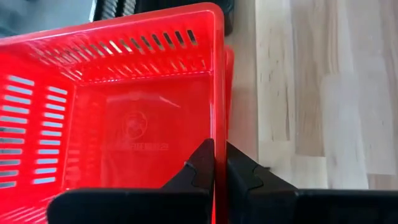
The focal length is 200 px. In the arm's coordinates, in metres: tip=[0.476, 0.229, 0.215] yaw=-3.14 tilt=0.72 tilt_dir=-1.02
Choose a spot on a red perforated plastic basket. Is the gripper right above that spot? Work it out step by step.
Red perforated plastic basket: at (118, 112)
Spot straight below the gripper: (268, 159)
Offset right in the image: about -0.126 m
Offset up in the image: about 0.045 m
Image right, in the arm's axes = (cos(yaw), sin(yaw)) = (cos(-3.14), sin(-3.14)) = (-1.000, -0.002)
Image up, in the arm's axes = (-sin(yaw), cos(yaw)) = (0.002, -1.000)
Move = offset right * image right + offset up * image up = -0.126 * (-1.000, -0.002) + 0.045 * (0.002, -1.000) = (0.126, -0.045) m
New position = tip + move = (0.476, 0.229) + (0.126, -0.045) = (0.602, 0.184) m
Length of the move = sqrt(0.126^2 + (-0.045)^2) = 0.134 m
Lined up (within 0.02 m)? 0.134 >= 0.02, so no
